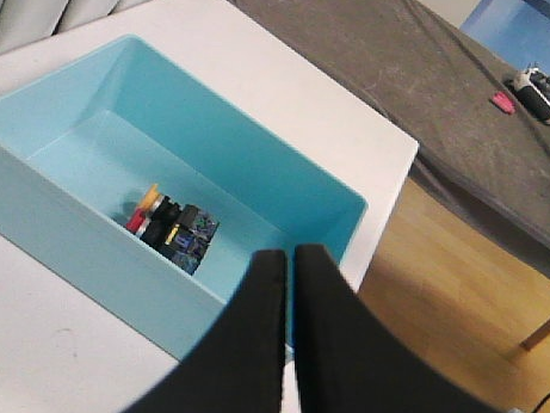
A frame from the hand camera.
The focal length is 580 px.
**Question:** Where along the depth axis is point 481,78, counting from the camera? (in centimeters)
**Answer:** around 147.2cm

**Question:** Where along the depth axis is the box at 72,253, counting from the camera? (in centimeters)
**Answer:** around 49.2cm

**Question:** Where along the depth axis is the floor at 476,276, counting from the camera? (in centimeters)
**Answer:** around 230.1cm

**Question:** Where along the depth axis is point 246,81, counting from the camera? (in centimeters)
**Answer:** around 89.5cm

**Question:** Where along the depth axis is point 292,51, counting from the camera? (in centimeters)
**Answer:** around 103.6cm

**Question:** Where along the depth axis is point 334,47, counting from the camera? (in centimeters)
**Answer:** around 116.0cm

